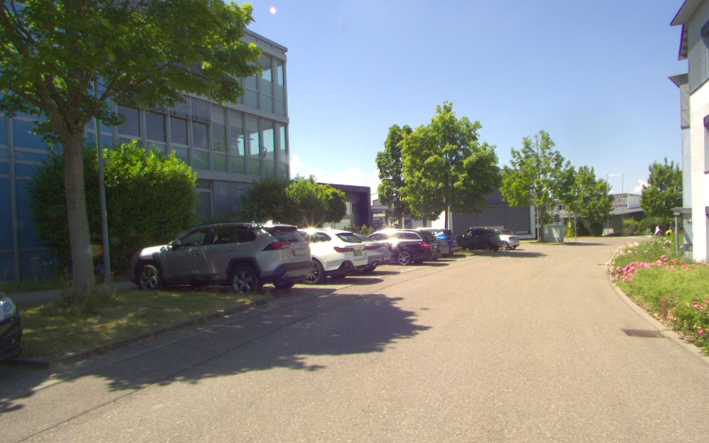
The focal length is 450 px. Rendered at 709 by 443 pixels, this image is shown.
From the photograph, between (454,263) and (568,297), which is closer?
(568,297)

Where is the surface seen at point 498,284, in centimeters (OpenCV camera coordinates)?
(407, 171, 1231)

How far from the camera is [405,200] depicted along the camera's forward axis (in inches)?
1105

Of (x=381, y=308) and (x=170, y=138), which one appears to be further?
(x=170, y=138)

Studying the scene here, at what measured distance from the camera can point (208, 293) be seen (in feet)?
31.9

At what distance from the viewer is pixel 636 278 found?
9388mm

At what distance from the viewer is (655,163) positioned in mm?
55041

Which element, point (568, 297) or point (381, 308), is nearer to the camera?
point (381, 308)

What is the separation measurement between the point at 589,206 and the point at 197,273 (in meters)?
58.3

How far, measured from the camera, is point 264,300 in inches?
358

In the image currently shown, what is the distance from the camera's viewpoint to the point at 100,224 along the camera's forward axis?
1325cm

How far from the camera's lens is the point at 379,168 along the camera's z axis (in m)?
32.1

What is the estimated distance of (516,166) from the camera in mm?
41263

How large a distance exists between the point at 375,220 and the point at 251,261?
5364 centimetres

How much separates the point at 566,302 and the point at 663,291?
208 cm

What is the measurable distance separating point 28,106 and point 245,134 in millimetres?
14435

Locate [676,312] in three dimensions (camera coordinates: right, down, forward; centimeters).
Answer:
(491, 133, 648)

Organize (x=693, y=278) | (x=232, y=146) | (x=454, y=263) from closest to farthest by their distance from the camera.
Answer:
1. (x=693, y=278)
2. (x=454, y=263)
3. (x=232, y=146)

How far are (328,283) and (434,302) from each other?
3.98 m

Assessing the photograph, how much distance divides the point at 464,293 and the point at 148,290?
7442mm

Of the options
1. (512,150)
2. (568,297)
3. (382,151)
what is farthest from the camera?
(512,150)

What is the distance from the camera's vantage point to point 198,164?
2186 cm

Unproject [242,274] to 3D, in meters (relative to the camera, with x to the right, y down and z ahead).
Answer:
(-2.48, 1.15, 10.16)
